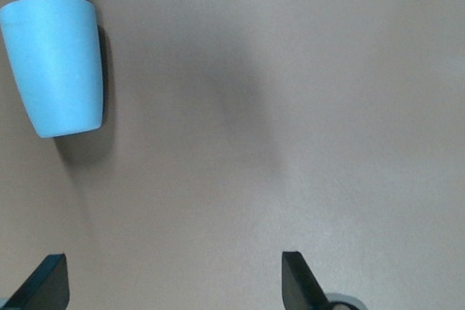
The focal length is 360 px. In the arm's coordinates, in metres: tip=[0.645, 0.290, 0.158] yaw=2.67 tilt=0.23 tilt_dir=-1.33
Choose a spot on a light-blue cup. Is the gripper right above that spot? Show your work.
Light-blue cup: at (50, 31)
Going straight down, the gripper lands at: (213, 204)
Offset right in the image ≈ -0.117 m
Offset up in the image ≈ 0.142 m
Image right, in the arm's axes = (cos(yaw), sin(yaw)) = (cos(2.67), sin(2.67)) = (-0.891, 0.454)
Image up, in the arm's axes = (-sin(yaw), cos(yaw)) = (-0.454, -0.891)
Move = offset right · image right + offset up · image up = -0.117 · (-0.891, 0.454) + 0.142 · (-0.454, -0.891) = (0.040, -0.180) m
Goal = tip + move = (0.645, 0.290) + (0.040, -0.180) = (0.685, 0.110) m
Distance to move = √(0.040² + (-0.180)²) = 0.184 m
Lined up (within 0.02 m)? 0.184 ≥ 0.02, so no
